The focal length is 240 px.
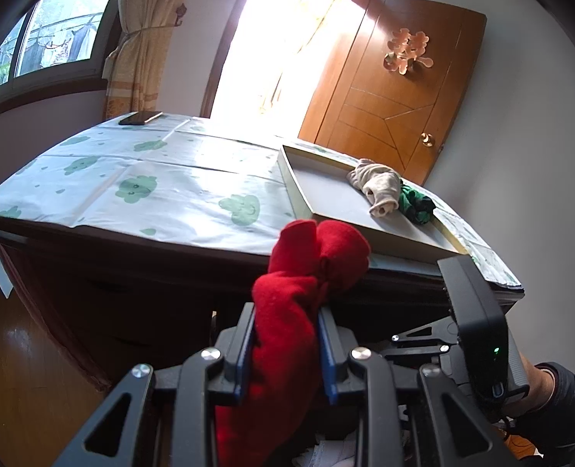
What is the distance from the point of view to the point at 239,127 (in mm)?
574

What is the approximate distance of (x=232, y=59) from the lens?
2.051 metres

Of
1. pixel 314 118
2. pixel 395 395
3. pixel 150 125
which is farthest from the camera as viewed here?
pixel 314 118

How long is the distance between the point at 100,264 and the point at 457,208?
1.234 metres

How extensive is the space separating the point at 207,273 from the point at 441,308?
0.311 metres

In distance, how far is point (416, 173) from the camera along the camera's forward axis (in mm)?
995

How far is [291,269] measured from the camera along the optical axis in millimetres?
109

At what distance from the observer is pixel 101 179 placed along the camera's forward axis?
195 mm

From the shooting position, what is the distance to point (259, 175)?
0.321m

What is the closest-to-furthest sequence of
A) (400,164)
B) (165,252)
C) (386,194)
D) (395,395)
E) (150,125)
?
(395,395) → (165,252) → (386,194) → (150,125) → (400,164)

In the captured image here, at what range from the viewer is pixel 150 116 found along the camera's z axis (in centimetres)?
45.7

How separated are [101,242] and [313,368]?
0.172m

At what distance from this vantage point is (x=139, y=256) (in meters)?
0.153

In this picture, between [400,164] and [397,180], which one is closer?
[397,180]

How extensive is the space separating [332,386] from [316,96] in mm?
1711

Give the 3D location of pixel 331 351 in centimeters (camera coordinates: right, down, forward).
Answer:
(1.5, 4.0, 7.3)

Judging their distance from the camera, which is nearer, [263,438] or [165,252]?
[263,438]

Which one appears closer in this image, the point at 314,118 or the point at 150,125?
the point at 150,125

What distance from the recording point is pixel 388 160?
1098 mm

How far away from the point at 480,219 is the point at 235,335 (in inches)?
46.08

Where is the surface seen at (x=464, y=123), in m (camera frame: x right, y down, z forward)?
(0.826, -0.541, 0.786)

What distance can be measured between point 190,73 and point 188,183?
96.7 cm

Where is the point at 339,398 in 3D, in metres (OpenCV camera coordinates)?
(0.016, 0.049, 0.057)
